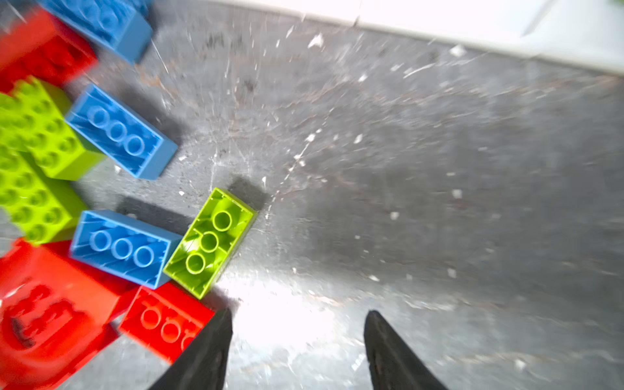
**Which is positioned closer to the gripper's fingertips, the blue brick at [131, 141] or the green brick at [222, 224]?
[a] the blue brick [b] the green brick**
b

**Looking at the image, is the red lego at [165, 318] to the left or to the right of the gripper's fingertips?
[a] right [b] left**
b

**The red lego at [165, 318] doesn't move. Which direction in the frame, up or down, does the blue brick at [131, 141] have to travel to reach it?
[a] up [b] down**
b

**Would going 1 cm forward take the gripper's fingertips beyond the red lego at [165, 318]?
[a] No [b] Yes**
a

